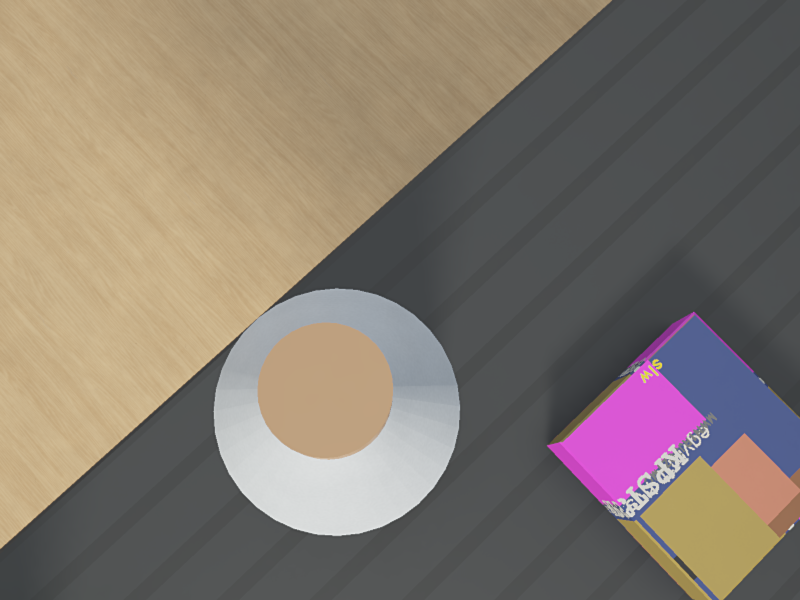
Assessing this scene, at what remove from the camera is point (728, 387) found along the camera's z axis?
13.62 inches

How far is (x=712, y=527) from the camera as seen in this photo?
33.5 cm

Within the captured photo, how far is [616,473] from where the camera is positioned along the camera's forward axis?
0.34m

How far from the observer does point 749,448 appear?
0.34m

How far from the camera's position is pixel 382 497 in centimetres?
23.6

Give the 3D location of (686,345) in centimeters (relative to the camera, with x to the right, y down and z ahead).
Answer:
(11.0, 1.7, 34.9)

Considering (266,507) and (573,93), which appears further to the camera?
(573,93)

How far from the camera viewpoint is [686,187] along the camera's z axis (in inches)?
15.40

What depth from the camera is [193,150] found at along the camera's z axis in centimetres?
136.5

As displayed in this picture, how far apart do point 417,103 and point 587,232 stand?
40.85 inches

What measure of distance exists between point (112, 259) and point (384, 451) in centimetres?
118.5

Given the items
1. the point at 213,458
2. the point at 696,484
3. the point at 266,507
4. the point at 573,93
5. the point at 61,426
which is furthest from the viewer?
the point at 61,426

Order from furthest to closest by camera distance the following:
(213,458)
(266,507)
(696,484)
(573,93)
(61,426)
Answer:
(61,426) → (573,93) → (213,458) → (696,484) → (266,507)

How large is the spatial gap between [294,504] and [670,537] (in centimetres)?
16.4

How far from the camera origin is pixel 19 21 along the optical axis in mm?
1402

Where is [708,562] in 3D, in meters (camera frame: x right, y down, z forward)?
(0.113, 0.096, 0.333)

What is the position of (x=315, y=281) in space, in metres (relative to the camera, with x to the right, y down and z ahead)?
(-0.035, -0.008, 0.380)

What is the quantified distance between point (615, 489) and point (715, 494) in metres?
0.04

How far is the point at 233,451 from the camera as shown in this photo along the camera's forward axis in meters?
0.24

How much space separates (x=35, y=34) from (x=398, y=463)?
4.497 ft

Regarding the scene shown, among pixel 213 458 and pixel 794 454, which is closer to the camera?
pixel 794 454

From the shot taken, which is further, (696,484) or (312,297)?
(696,484)

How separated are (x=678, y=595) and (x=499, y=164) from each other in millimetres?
190
